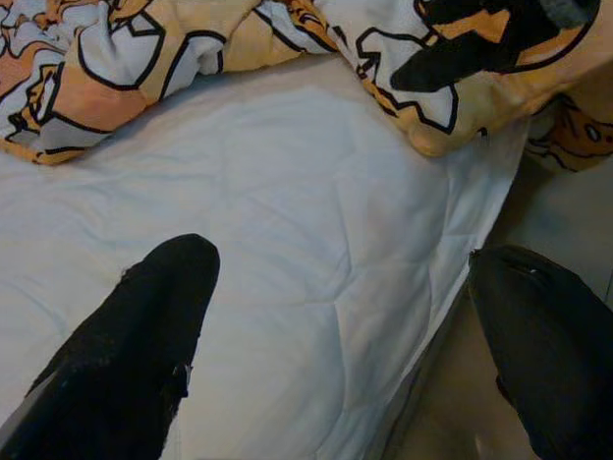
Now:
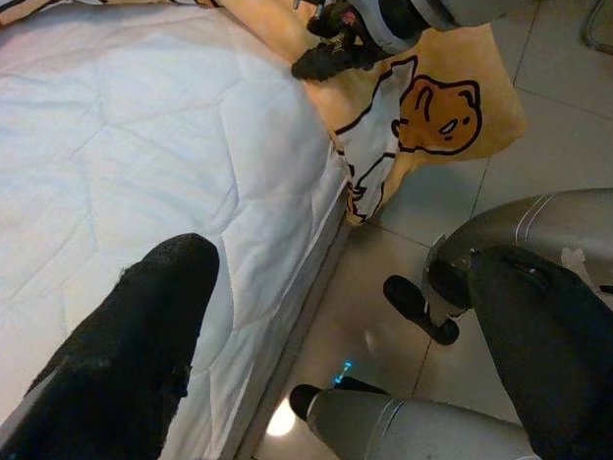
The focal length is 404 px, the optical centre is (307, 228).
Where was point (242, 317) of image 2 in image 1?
[354, 397]
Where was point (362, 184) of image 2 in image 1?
hidden
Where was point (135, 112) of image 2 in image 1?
[255, 181]
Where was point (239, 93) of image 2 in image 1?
[354, 162]
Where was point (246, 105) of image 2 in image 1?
[360, 173]
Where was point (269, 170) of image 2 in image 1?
[384, 237]
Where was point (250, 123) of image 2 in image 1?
[364, 190]
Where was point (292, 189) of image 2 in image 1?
[407, 258]
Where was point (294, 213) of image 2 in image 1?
[409, 284]
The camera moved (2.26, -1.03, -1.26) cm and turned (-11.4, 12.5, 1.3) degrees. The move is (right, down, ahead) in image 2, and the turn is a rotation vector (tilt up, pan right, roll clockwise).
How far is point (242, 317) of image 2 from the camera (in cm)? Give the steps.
Same point in image 1: (354, 397)
Lens distortion: small
With the camera's turn undone = (354, 397) rotated by (11.4, -12.5, -1.3) degrees = (268, 308)
Shift in x = 268 - 242 = 26 px
Pixels from centre = 268 - 307 = -39 px
Depth = (focal length × move right - pixels from centre × move ahead) / shift = (404 × 2.26 - (-39) × (-1.26)) / 26 = (913.04 - 49.14) / 26 = 863.9 / 26 = 33.2 cm
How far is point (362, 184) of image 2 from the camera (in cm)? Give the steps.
Same point in image 1: hidden, so can't triangulate
Estimated depth ≈ 46.0 cm
